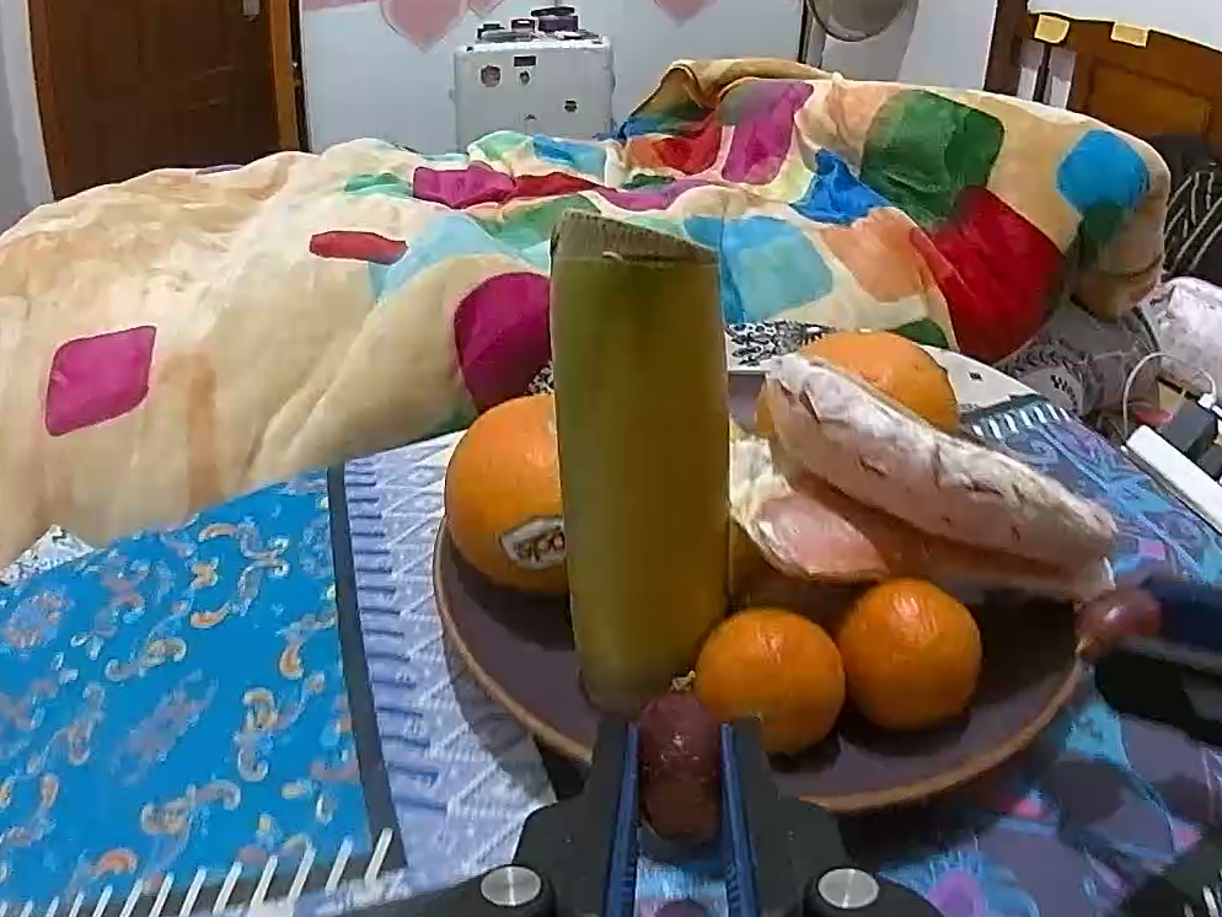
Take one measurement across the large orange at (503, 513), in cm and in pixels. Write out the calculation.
Real size ≈ 5.0 cm
Opposite edges: (498, 404), (507, 586)
Size in the image = √((507 - 498)² + (586 - 404)²) = 182 px
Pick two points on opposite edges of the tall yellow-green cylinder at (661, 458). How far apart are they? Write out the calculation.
Real size ≈ 3.6 cm
Opposite edges: (559, 465), (727, 454)
Size in the image = √((727 - 559)² + (465 - 454)²) = 168 px
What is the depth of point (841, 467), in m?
0.171
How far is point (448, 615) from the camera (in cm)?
18.9
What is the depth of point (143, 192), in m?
0.611
